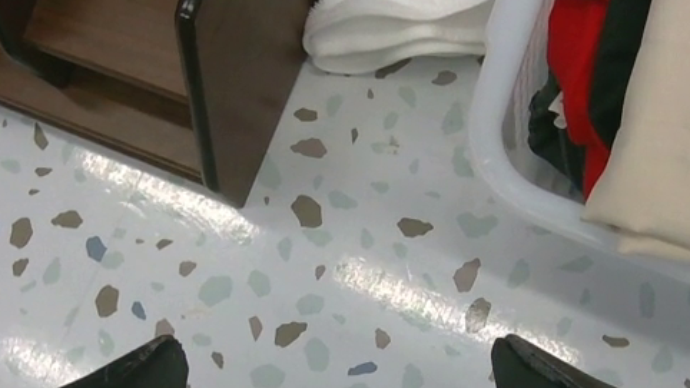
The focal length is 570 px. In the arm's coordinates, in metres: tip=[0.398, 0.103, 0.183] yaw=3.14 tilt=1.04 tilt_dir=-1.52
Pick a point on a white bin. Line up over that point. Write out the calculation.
White bin: at (520, 178)
Going straight down, the gripper lands at: (368, 359)
Offset right in the image ~ 0.064 m
Offset up in the image ~ 0.066 m
Image right, in the arm's axes = (cos(yaw), sin(yaw)) = (cos(3.14), sin(3.14)) = (-1.000, 0.002)
Image up, in the arm's axes = (-sin(yaw), cos(yaw)) = (-0.002, -1.000)
Move = offset right * image right + offset up * image up = 0.064 * (-1.000, 0.002) + 0.066 * (-0.002, -1.000) = (-0.064, -0.066) m
Goal = tip + move = (0.398, 0.103) + (-0.064, -0.066) = (0.334, 0.037) m
Distance to move = sqrt((-0.064)**2 + (-0.066)**2) = 0.092 m
Lined up already (within 0.02 m)? 0.092 >= 0.02, so no
